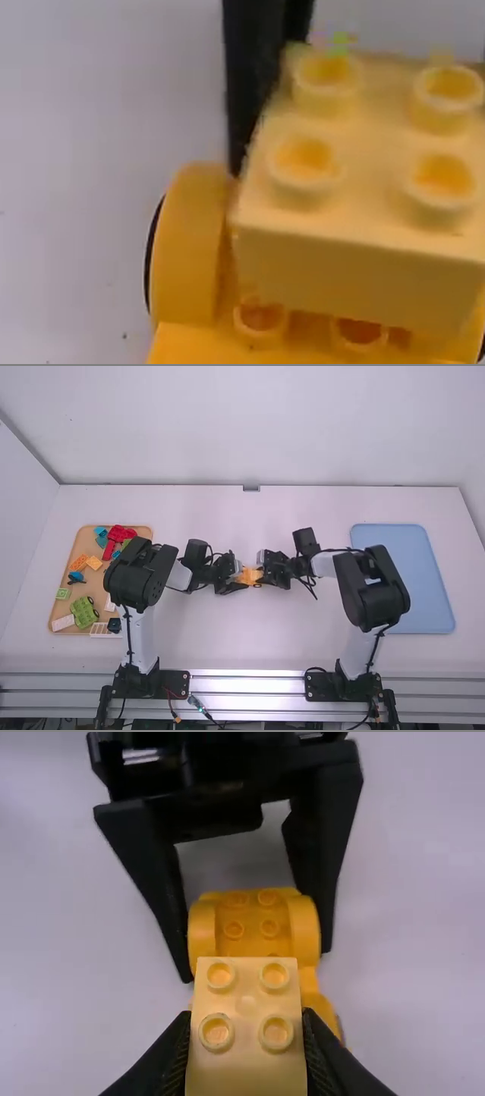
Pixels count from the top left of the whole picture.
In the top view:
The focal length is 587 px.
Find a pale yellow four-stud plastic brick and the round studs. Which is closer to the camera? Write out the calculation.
Pale yellow four-stud plastic brick: at (367, 252), depth ≈ 7.3 cm
Round studs: at (259, 316), depth ≈ 9.7 cm
Compare the depths: 7.3 < 9.7
Closer: pale yellow four-stud plastic brick
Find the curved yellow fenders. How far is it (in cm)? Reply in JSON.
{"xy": [183, 252], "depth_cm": 9.5}
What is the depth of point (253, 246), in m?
0.08
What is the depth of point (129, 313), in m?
0.12
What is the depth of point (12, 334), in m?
0.12
